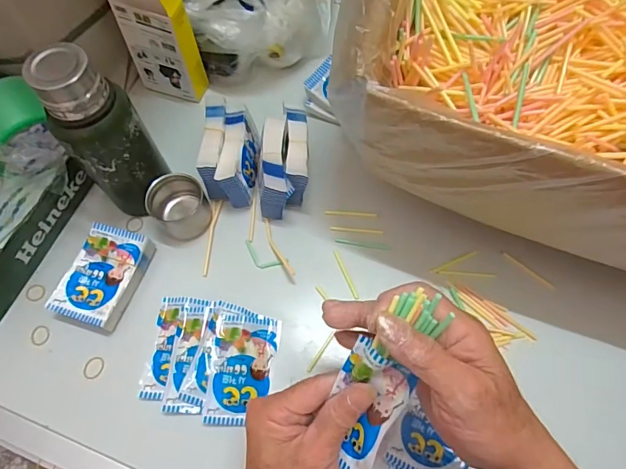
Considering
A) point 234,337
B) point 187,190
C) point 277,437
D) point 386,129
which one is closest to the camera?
point 277,437

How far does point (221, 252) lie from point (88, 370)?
0.592ft

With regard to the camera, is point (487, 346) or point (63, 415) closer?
point (487, 346)

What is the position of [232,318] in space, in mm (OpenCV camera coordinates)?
(-83, 87, 447)

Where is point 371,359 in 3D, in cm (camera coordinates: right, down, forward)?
(3.8, 8.2, 27.9)

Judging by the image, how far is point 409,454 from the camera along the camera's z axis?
15.59 inches

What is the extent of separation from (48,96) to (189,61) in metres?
0.215

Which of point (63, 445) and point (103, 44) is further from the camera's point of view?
point (103, 44)

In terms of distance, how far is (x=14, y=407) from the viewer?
0.452 metres

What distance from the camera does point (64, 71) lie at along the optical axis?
1.186 feet

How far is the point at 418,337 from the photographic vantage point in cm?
26.0

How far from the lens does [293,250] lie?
495mm

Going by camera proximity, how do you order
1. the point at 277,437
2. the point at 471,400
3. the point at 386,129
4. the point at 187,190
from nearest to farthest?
the point at 471,400 < the point at 277,437 < the point at 386,129 < the point at 187,190

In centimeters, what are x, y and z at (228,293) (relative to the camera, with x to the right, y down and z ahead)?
(-9.4, 6.5, 47.6)

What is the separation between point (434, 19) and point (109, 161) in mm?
327

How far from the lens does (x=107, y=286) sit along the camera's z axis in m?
0.462

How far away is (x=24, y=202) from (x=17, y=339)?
15.5cm

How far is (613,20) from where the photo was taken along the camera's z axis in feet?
1.139

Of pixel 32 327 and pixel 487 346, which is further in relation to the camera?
pixel 32 327

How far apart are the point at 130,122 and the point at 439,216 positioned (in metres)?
0.347

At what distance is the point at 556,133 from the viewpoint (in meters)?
0.354

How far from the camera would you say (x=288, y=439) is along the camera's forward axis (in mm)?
289

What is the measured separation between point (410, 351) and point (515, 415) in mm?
70
